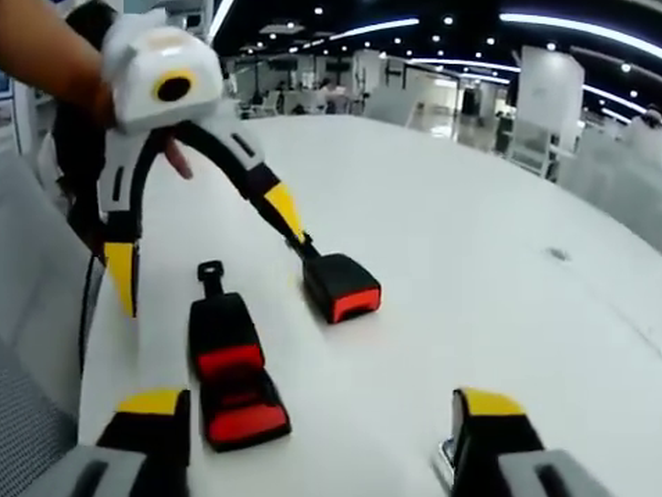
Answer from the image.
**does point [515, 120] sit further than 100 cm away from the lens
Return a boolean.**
True

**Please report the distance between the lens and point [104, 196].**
15.4 cm.

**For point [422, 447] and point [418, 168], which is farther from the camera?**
Point [418, 168].

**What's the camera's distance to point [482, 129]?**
498.3 cm.

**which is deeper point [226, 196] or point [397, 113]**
Point [397, 113].

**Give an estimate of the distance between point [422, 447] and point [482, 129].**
621.7 cm.

